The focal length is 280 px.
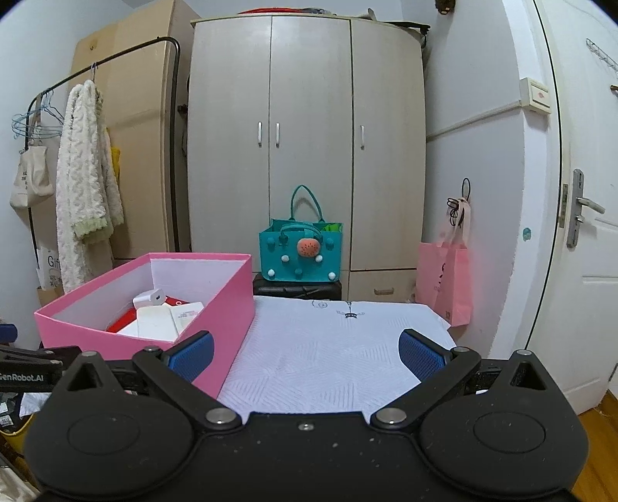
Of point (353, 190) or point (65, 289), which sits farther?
point (353, 190)

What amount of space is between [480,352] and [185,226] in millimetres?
1323

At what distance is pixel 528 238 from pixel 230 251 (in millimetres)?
1133

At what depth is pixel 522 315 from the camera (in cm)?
68.3

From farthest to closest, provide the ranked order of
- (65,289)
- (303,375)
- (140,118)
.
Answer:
(140,118)
(65,289)
(303,375)

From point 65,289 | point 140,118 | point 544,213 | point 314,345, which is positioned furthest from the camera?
point 140,118

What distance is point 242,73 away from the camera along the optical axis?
1011mm

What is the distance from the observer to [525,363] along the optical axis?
7.1cm

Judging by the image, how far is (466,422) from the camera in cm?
4.9

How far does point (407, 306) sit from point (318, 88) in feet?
3.263

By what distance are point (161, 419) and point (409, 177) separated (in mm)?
1336

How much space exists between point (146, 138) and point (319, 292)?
110.6cm

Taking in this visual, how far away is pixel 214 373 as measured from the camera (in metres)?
0.286

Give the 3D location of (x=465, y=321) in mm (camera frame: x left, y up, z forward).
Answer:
(-544, -186, 857)

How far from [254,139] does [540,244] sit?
111.2 cm

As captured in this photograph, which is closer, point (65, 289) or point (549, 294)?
point (549, 294)

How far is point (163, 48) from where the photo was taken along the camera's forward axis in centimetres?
99.5

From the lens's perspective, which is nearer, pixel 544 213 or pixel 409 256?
pixel 544 213

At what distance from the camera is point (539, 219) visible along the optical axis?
1.960ft

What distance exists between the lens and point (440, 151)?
3.610 ft

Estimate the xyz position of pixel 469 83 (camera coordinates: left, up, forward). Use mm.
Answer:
(-593, 660, 754)

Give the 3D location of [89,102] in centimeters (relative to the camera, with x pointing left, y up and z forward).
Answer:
(77.7, 59.2, 68.8)

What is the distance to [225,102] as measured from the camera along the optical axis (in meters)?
1.048
